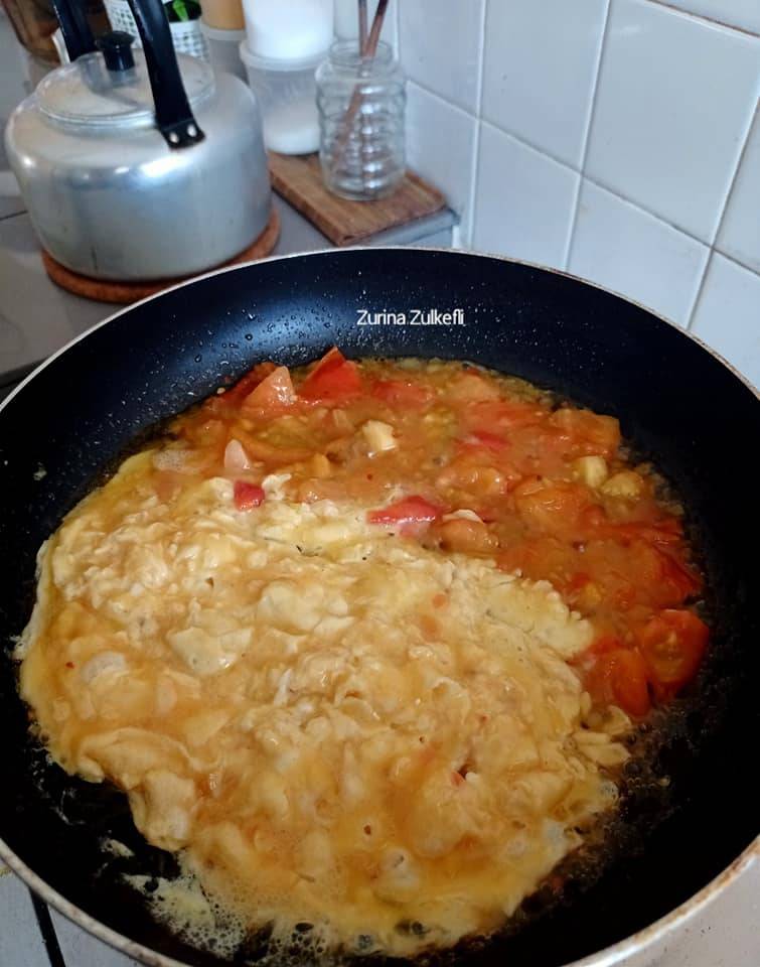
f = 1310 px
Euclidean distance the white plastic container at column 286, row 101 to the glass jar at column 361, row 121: 9 cm
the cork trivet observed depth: 96 cm
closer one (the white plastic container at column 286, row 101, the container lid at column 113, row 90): The container lid
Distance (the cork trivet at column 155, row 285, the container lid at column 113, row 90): 14 cm
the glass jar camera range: 106 cm
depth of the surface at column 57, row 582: 82 cm
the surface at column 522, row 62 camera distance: 92 cm
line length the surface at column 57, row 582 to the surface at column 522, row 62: 48 cm
